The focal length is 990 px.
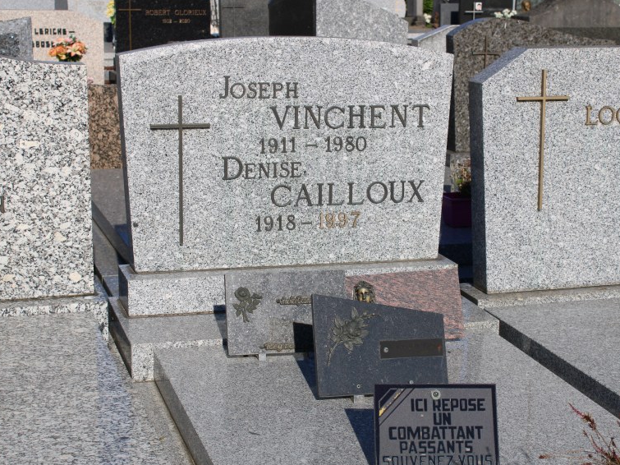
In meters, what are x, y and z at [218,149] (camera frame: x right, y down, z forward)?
(-0.45, -0.40, 4.84)

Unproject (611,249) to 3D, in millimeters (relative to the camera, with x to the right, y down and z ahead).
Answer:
(1638, 91, 5361)

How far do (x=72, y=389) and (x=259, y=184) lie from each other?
58.8 inches

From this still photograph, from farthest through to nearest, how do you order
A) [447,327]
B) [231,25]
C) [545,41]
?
[231,25] > [545,41] > [447,327]

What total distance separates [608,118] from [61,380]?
311 cm

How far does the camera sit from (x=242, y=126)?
4.84m

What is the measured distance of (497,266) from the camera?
5.21m

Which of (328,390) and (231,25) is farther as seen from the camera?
(231,25)

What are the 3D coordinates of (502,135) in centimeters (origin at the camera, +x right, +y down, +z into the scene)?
(99, -50, 510)

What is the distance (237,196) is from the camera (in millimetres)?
4915

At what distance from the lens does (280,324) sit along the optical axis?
4347 mm

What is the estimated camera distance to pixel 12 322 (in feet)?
15.4

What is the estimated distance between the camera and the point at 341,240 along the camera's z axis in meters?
5.10

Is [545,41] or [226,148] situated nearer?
[226,148]

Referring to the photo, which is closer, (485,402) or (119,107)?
(485,402)

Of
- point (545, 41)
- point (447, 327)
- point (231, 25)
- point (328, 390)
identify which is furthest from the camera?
point (231, 25)

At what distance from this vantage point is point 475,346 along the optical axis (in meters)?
4.61

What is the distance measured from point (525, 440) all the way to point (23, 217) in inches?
103

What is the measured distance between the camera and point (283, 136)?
4910 mm

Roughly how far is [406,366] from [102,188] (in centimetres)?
484

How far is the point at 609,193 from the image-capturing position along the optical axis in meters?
5.31

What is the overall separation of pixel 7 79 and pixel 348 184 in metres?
1.71

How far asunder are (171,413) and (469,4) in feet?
62.2
